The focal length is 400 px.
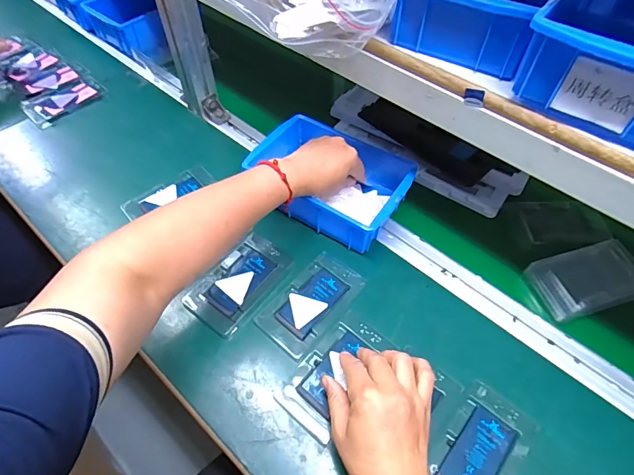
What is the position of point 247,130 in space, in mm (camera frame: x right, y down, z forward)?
(-115, -178, 662)

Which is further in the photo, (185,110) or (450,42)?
(185,110)

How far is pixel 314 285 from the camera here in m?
0.49

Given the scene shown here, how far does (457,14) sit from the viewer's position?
1.106 feet

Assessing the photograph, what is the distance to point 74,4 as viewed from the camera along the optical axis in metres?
0.75

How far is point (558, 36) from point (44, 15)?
1.06 m

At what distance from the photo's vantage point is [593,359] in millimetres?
448

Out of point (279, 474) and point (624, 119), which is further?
point (279, 474)

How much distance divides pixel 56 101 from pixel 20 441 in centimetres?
64.3

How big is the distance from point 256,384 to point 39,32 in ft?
2.92

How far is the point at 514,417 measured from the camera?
1.308 ft

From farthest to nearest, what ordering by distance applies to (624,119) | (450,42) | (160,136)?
1. (160,136)
2. (450,42)
3. (624,119)

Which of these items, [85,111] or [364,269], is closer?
[364,269]

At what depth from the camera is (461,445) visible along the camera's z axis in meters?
0.39

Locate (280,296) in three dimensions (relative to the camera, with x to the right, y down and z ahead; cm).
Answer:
(-4.4, 7.0, 47.6)

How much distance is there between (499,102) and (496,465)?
33.4 cm

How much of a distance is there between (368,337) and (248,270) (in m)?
0.17

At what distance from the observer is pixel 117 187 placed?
1.935 feet

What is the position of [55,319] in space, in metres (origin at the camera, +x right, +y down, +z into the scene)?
(-0.172, 0.054, 0.262)

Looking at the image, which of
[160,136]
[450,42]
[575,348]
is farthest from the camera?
[160,136]

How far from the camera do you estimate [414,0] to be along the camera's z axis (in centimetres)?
34.5

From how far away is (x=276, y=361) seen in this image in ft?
1.44

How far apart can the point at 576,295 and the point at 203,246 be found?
42.4cm
